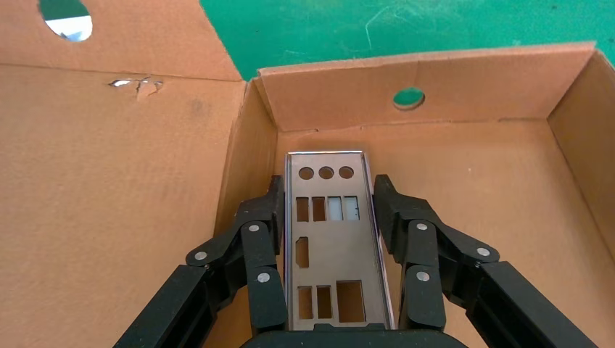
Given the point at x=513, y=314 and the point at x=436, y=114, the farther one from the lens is the point at x=436, y=114.
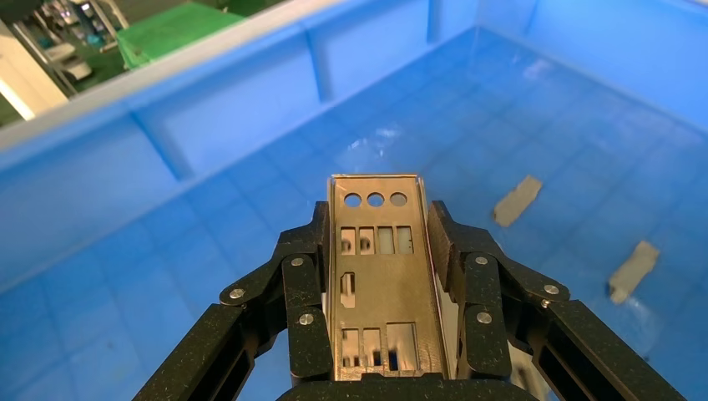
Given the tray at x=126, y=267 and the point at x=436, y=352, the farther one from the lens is the tray at x=126, y=267.
